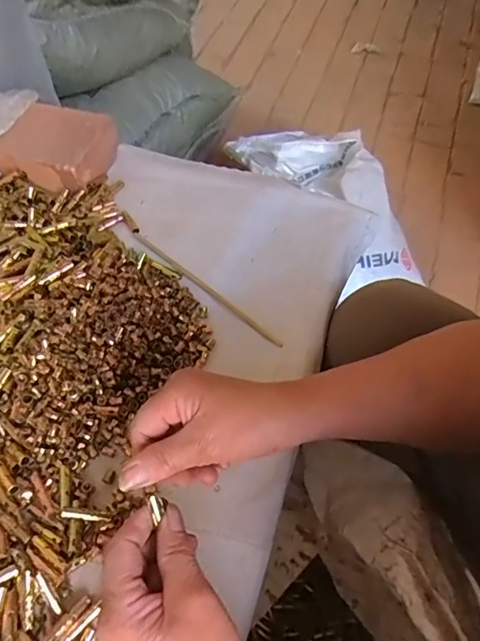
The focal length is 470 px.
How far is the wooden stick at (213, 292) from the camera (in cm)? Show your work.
Endpoints: (132, 233), (282, 347)
Actual size ≈ 20.6 cm
Apparent size = √((282 - 132)² + (347 - 233)²) = 188 px
Depth = focal length · actual size / apparent size = 470 · 20.6 / 188 = 51.5 cm
